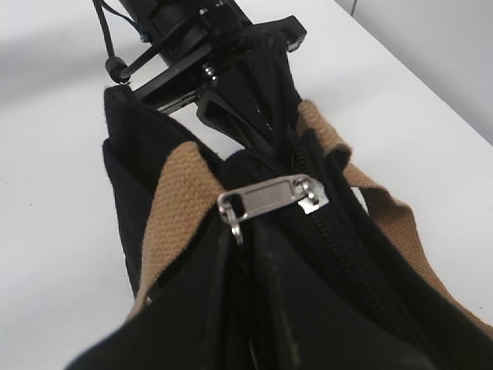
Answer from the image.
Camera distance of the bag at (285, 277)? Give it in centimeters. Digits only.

8.5

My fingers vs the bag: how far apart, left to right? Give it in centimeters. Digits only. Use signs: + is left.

-0.8

